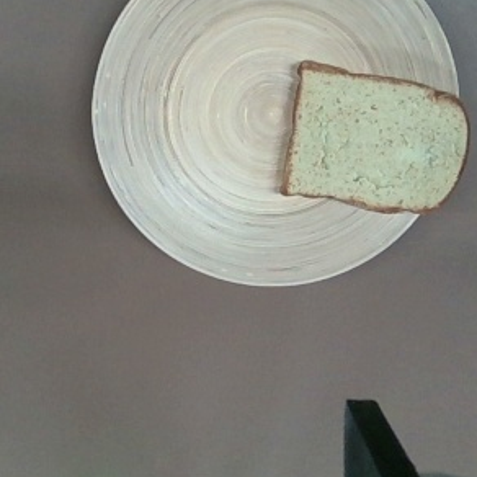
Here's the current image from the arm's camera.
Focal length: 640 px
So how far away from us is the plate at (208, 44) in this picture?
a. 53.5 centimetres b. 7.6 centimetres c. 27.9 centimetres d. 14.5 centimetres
a
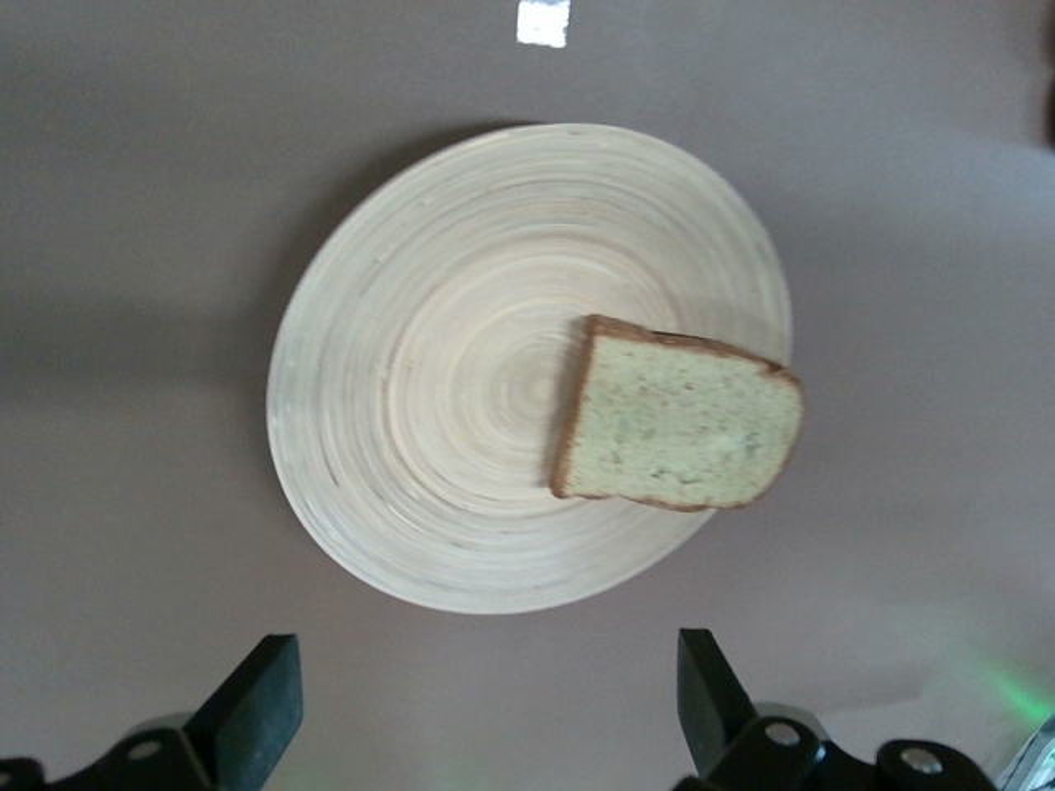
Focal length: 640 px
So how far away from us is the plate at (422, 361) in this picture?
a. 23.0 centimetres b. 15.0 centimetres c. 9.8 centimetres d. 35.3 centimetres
d
